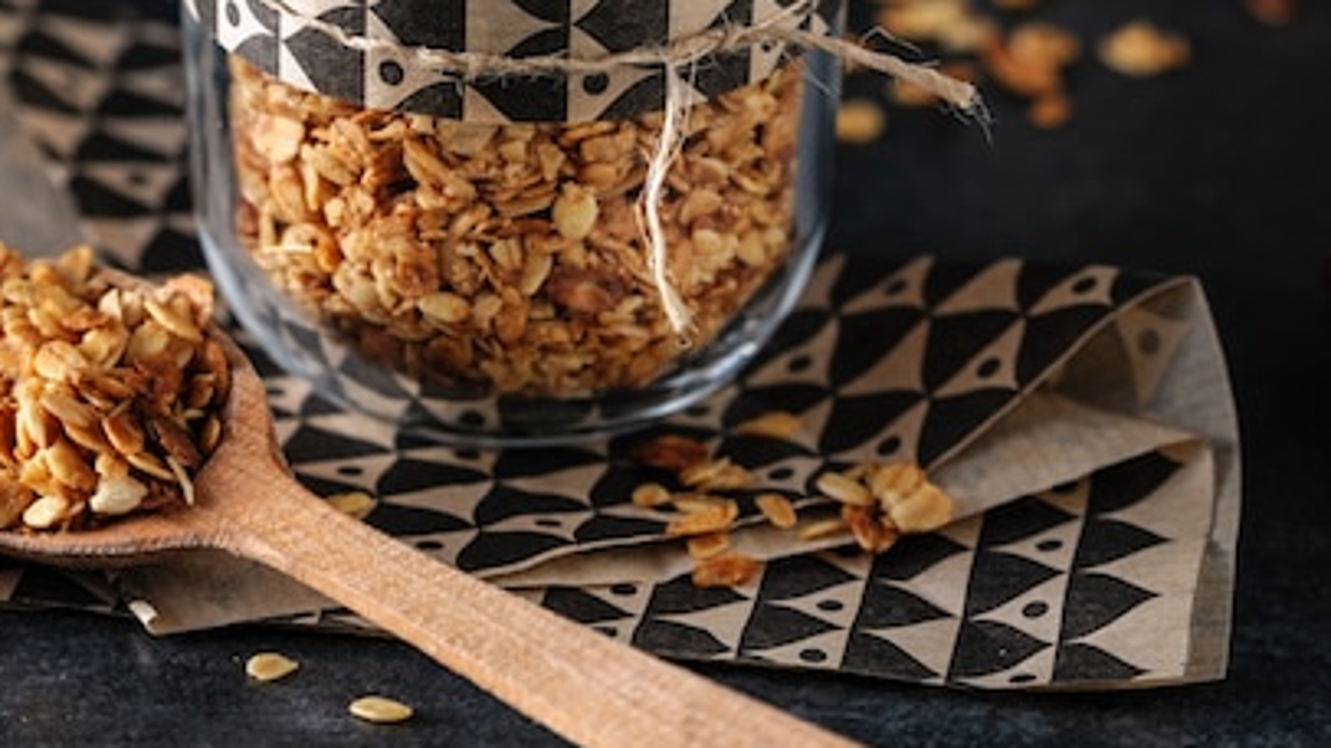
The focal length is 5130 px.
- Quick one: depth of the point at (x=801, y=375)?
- Close to 59.9 centimetres.
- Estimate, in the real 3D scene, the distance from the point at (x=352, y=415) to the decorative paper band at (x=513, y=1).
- Looks like 6.6 centimetres.
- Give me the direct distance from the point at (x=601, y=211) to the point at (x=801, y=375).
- Approximately 4.8 centimetres.
